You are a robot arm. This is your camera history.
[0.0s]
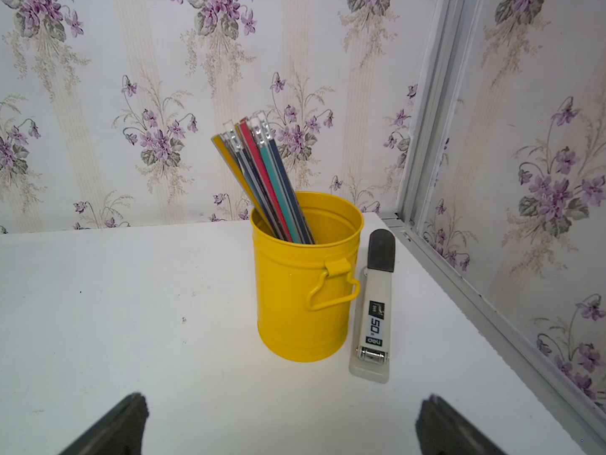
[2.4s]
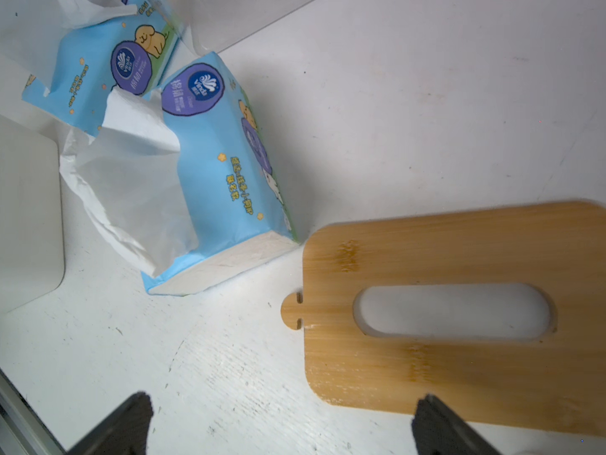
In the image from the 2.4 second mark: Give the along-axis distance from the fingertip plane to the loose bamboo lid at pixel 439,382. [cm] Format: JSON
{"estimate_cm": 5.4}

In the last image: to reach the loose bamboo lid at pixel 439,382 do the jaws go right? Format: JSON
{"estimate": true}

